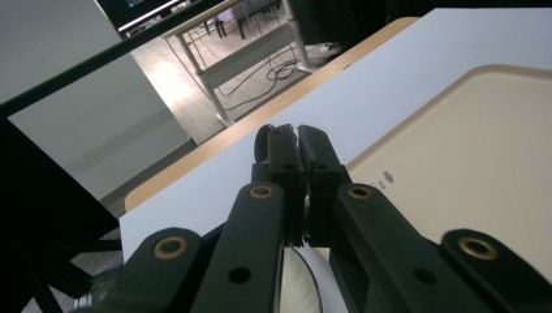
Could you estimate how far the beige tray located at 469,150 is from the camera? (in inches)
That's 12.8 in.
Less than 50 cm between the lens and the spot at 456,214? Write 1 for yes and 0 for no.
1
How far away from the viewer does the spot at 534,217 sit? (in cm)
24.9 cm, roughly.
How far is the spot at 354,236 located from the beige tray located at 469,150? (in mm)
About 332 mm.
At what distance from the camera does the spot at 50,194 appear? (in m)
I'd estimate 1.136 m.
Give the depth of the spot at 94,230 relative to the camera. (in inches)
The spot at 94,230 sits about 50.9 in away.
